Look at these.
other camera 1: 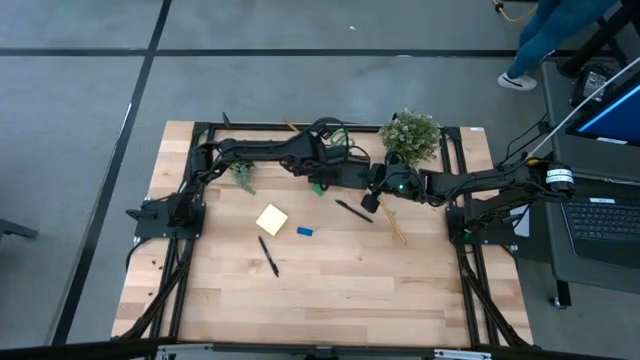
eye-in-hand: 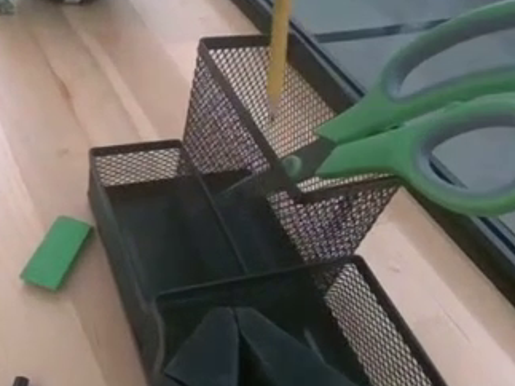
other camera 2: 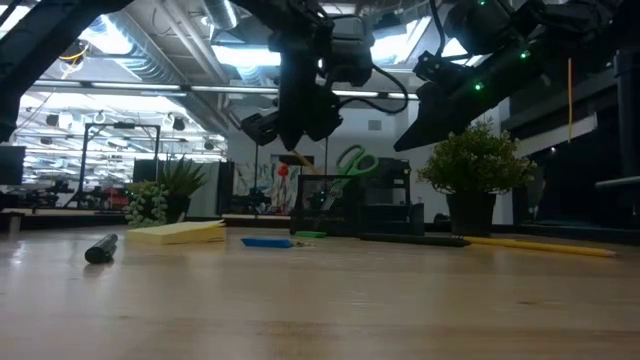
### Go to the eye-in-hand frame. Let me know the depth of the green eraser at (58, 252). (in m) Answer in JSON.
{"estimate_m": 0.270}

